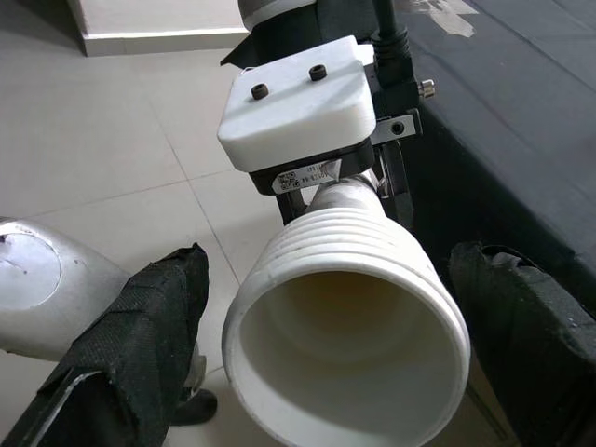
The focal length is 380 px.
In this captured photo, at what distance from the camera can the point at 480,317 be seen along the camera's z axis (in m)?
0.082

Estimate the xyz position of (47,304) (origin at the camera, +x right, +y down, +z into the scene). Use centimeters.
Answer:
(-17.3, 6.0, 26.1)

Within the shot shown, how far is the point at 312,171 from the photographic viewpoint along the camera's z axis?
117 mm

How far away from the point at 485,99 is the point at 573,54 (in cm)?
22.0

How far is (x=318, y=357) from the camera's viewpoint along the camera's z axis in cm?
9.2

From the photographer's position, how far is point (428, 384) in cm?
7.9

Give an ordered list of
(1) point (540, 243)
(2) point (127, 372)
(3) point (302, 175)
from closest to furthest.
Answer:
(2) point (127, 372)
(3) point (302, 175)
(1) point (540, 243)

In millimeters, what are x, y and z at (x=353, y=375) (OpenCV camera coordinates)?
(13, 37, 89)

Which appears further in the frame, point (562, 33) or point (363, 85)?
point (562, 33)

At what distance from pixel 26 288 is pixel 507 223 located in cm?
34.0

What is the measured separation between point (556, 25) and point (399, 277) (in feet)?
1.983

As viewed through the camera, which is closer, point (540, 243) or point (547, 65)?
point (540, 243)

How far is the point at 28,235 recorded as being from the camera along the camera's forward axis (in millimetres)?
258

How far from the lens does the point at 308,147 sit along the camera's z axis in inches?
4.13

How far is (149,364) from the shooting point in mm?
68

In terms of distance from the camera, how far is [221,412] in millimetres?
781

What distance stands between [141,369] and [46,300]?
0.246 meters

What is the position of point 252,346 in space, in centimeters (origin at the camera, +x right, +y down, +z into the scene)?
(-1.0, 2.9, 8.6)

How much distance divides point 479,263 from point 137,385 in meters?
0.074

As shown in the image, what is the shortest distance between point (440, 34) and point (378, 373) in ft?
1.345

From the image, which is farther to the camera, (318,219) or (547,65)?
(547,65)

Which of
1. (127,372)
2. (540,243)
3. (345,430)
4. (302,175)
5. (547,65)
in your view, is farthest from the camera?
(547,65)

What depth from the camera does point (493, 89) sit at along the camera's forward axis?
0.353 meters
